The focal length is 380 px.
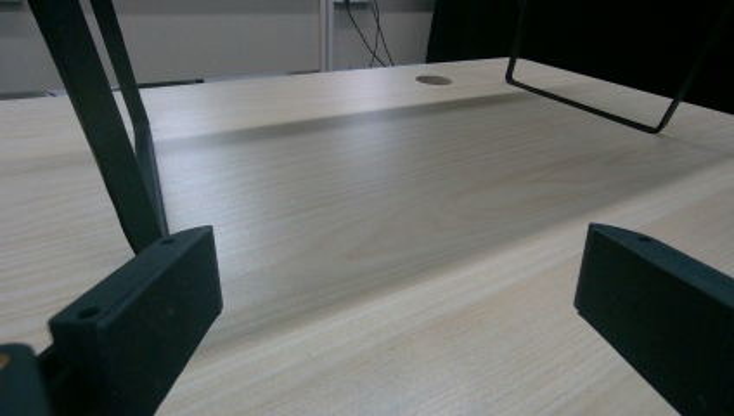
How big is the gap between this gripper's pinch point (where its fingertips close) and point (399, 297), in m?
0.114

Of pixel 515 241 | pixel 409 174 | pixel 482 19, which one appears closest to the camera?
pixel 515 241

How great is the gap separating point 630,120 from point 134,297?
624mm

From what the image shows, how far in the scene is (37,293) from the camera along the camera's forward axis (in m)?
0.206

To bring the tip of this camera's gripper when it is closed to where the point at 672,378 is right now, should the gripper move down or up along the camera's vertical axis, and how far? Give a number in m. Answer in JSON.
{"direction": "down", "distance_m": 0.025}

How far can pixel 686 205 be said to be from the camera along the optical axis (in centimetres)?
33.2

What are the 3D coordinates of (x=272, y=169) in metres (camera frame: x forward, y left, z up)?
(0.341, 0.086, 0.036)

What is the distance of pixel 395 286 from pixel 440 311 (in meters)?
0.030

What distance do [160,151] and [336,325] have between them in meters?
0.272

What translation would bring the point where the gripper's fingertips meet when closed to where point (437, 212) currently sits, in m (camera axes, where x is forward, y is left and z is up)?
(0.182, -0.045, 0.004)

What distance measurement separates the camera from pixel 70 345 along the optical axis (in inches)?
2.12

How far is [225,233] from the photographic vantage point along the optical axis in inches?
10.23

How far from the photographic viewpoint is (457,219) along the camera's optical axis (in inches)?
11.38

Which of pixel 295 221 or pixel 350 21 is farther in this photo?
pixel 350 21

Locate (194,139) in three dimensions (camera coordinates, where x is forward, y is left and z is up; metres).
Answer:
(0.386, 0.178, 0.071)

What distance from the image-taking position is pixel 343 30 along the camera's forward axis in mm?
1844

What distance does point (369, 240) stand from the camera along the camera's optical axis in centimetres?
26.2

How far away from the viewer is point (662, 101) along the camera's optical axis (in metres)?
0.614

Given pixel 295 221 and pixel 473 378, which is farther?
pixel 295 221

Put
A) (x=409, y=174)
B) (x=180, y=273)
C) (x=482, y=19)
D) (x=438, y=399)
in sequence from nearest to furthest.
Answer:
(x=180, y=273), (x=438, y=399), (x=409, y=174), (x=482, y=19)

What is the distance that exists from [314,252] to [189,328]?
17.0cm

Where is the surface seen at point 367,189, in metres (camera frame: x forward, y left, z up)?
(0.320, 0.000, 0.016)

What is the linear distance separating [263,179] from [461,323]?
20.4cm

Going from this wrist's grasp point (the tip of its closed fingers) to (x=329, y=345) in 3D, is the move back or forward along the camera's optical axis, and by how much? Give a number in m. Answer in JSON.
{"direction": "forward", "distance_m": 0.074}

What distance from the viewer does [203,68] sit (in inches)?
73.11

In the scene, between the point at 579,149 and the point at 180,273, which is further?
the point at 579,149

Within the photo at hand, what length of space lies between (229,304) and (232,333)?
0.83 inches
